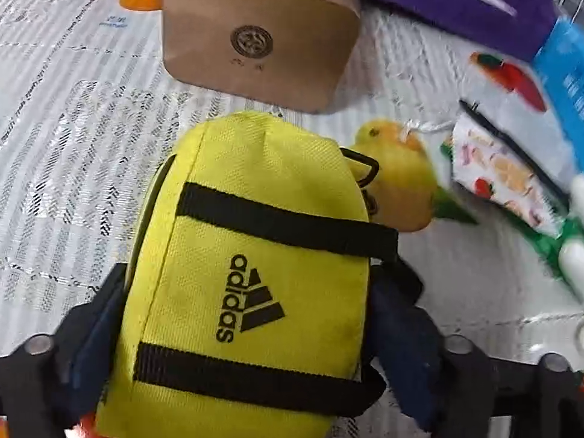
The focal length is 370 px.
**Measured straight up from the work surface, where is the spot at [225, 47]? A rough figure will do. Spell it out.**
one inch

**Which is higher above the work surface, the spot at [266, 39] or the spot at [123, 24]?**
the spot at [266, 39]

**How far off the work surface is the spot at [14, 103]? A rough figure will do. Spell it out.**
zero inches

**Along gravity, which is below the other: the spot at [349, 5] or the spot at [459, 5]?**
the spot at [459, 5]

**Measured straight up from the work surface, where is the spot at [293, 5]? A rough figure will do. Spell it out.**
two inches

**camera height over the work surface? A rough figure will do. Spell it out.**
five inches

